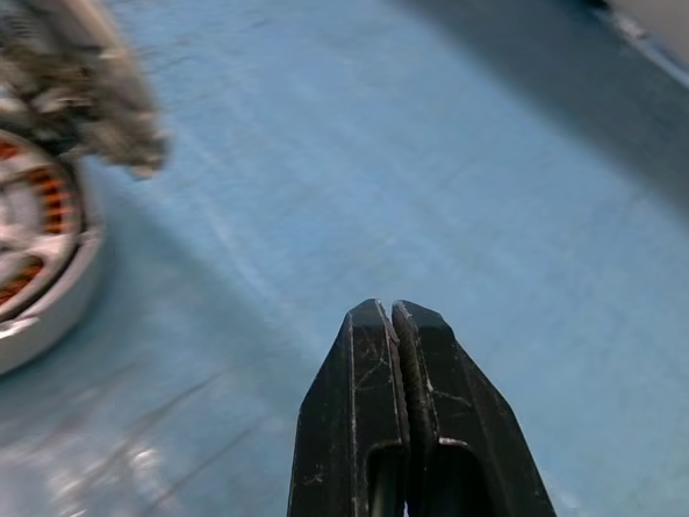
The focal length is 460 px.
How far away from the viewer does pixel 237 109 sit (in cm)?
24.1

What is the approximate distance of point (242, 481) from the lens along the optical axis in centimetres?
14.6

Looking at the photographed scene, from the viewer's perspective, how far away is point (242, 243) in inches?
7.66

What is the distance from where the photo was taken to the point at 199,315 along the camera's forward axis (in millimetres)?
171

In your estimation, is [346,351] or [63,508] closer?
[346,351]

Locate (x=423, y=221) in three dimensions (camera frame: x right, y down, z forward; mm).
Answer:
(41, -19, 237)

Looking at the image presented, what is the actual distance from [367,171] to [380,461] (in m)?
0.201

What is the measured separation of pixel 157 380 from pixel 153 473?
0.098 feet

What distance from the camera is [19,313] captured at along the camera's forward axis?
12.7 centimetres

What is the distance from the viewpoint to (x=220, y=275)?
0.183 metres

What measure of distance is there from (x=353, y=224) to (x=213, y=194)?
2.61 inches

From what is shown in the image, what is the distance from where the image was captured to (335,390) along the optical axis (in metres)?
0.069

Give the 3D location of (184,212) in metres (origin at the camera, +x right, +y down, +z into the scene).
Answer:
(-0.069, -0.020, 0.195)

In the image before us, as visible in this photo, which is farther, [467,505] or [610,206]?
[610,206]

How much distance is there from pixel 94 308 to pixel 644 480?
24.1 cm

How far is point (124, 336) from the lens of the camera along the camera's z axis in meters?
0.159

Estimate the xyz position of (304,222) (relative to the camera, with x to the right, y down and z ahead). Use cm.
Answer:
(-1.8, -1.6, 21.1)

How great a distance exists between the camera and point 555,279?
0.252 m

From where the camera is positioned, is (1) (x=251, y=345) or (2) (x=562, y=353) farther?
(2) (x=562, y=353)

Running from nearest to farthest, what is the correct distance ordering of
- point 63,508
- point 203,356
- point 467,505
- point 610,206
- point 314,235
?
point 467,505, point 63,508, point 203,356, point 314,235, point 610,206

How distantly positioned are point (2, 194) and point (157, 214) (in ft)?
0.192

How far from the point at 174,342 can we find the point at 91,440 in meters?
0.040

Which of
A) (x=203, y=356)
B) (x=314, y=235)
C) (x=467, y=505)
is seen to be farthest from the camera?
(x=314, y=235)
